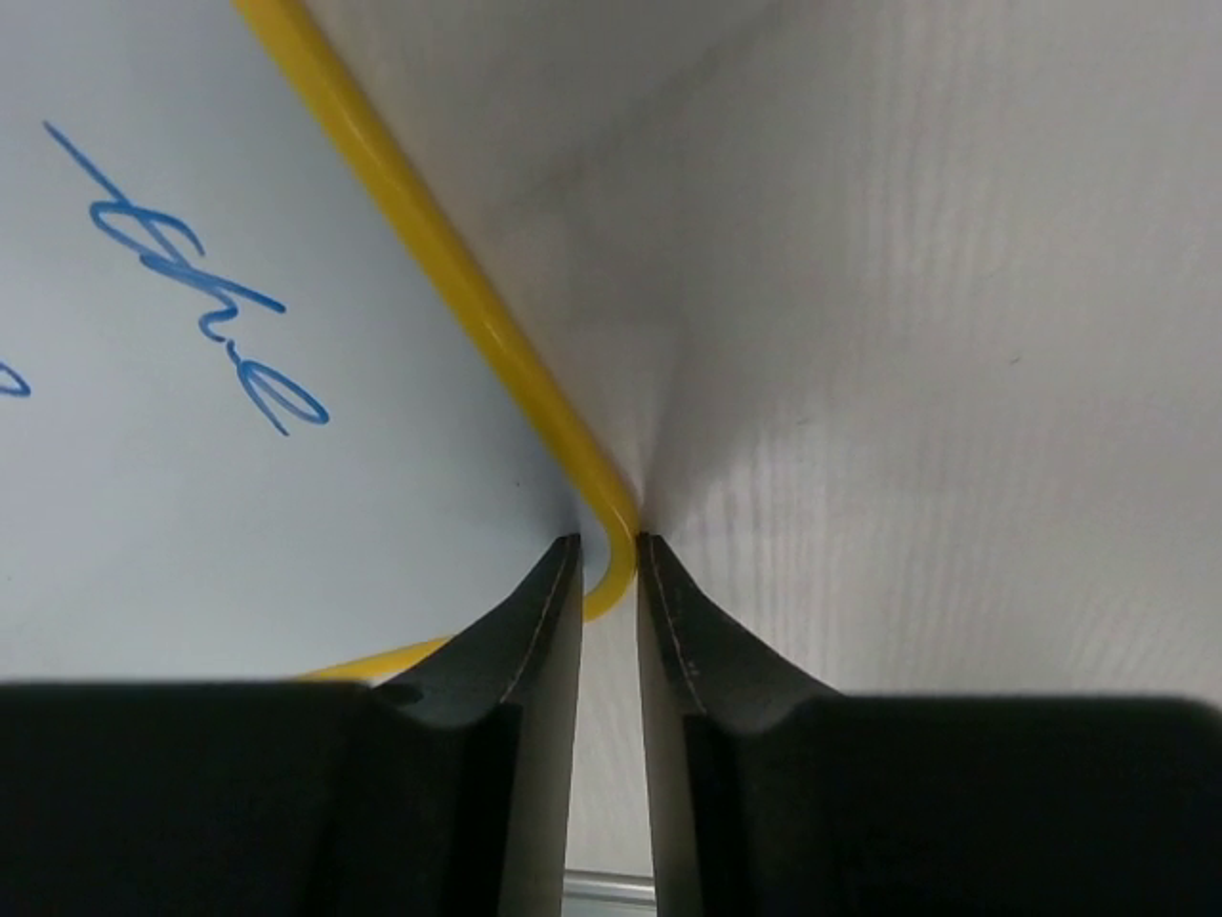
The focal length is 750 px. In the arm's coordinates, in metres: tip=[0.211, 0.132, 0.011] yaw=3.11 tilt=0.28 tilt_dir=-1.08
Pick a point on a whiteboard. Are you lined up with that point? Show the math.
Whiteboard: pixel (273, 472)
Going straight down, the gripper lands at: (608, 548)
Offset right in the picture: about -0.069 m
Offset up in the picture: about 0.012 m
Picture right, in the arm's axes = (cos(yaw), sin(yaw)) = (cos(3.11), sin(3.11)) = (-1.000, 0.032)
Picture up, in the arm's axes = (-sin(yaw), cos(yaw)) = (-0.032, -1.000)
Move = offset right * picture right + offset up * picture up = -0.069 * (-1.000, 0.032) + 0.012 * (-0.032, -1.000) = (0.069, -0.014) m
New position = tip + move = (0.211, 0.132) + (0.069, -0.014) = (0.280, 0.118) m
Distance to move = sqrt(0.069^2 + (-0.014)^2) = 0.070 m
Lined up (within 0.02 m)? 0.070 >= 0.02, so no
